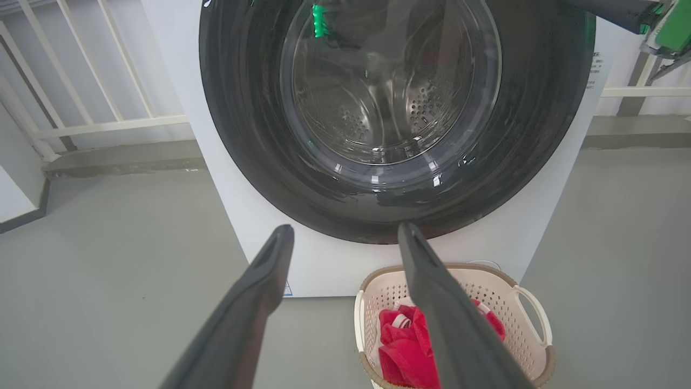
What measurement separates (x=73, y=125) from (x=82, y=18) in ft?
1.946

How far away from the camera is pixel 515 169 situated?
1.265ft

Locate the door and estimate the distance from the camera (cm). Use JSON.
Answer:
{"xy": [243, 134], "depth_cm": 38.4}

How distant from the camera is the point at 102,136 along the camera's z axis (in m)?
1.469

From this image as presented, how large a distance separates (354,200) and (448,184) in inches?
6.17

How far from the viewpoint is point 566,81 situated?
1.027 ft

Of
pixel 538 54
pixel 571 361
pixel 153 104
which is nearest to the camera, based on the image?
pixel 538 54

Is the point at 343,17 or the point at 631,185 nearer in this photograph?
the point at 343,17

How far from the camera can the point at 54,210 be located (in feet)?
4.006

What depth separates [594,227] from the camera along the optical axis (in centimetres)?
80.4

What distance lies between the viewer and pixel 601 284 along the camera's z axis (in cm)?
63.7

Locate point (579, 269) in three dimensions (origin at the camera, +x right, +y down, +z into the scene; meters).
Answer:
(0.619, 0.159, 0.682)

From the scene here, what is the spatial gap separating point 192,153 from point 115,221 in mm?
468

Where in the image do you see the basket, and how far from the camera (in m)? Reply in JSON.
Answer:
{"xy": [513, 318], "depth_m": 0.478}

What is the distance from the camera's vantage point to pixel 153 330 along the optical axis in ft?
2.131

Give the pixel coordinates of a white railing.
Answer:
[83, 129]

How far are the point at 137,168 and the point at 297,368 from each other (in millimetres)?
1427

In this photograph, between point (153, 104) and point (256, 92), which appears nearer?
point (256, 92)

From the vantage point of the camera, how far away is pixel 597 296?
2.007ft

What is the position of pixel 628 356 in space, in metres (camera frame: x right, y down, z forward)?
(0.565, 0.295, 0.496)
